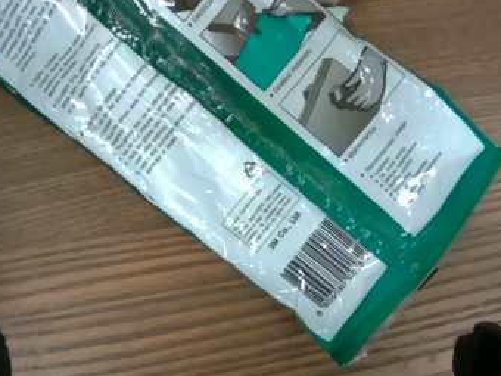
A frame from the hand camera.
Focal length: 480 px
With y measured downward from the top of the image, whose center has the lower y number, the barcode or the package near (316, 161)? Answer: the package
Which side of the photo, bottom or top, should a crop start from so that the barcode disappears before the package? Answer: bottom
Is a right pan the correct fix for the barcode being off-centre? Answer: yes
